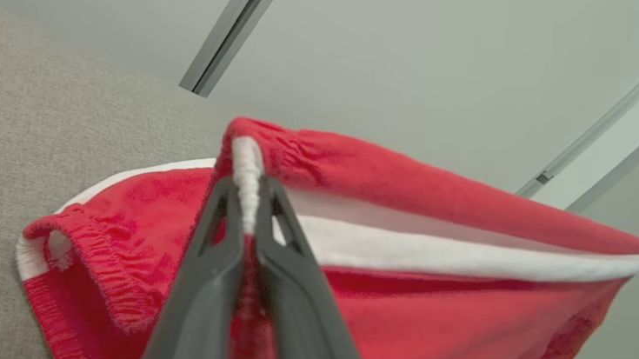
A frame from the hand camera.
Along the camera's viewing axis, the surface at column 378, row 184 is 12.6 centimeters out.
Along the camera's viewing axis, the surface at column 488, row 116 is 109.4 centimeters out.
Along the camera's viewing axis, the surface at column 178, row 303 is 6.8 centimeters out.
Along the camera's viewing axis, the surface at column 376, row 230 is 13.1 centimeters out.
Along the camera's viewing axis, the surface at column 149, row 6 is 62.5 centimeters out.
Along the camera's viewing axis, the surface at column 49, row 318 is 16.5 centimeters out.
